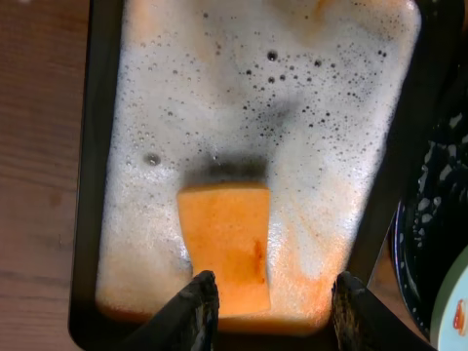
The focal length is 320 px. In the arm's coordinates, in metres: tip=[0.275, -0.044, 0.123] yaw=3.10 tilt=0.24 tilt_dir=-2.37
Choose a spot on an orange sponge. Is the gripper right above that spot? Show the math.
Orange sponge: pixel (225, 245)
Going straight down, the gripper lands at: (246, 184)
Error right in the image ≈ -0.013 m
Error up in the image ≈ -0.039 m
Image right, in the arm's axes = (cos(yaw), sin(yaw)) = (cos(3.10), sin(3.10)) = (-0.999, 0.042)
Image up, in the arm's axes = (-sin(yaw), cos(yaw)) = (-0.042, -0.999)
Move = error right × image right + error up × image up = -0.013 × (-0.999, 0.042) + (-0.039) × (-0.042, -0.999) = (0.015, 0.038) m
Target = tip + move = (0.275, -0.044) + (0.015, 0.038) = (0.290, -0.006) m
Distance to move = √(0.015² + 0.038²) = 0.041 m
Lined up (within 0.02 m)? 0.041 ≥ 0.02, so no
